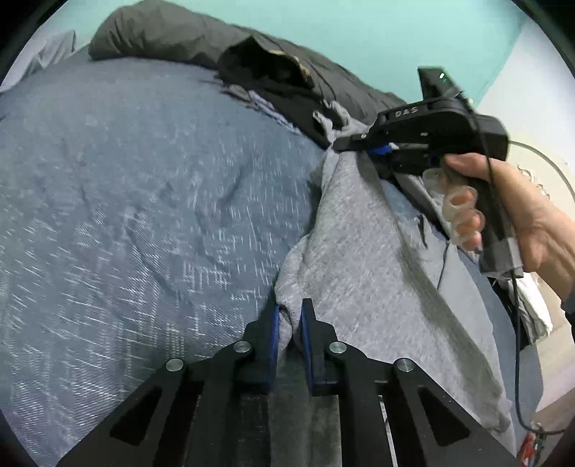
Out of the surface at column 146, row 302 and the surface at column 398, row 129, the one further from the camera is the surface at column 398, row 129.
Of the surface at column 473, row 308 and the surface at column 115, row 318, the more distant from the viewpoint is the surface at column 473, row 308.
Out of the surface at column 136, row 88 and the surface at column 124, row 283, closest to the camera is the surface at column 124, row 283.
The photo places the surface at column 112, row 243 at a depth of one hundred twelve millimetres.
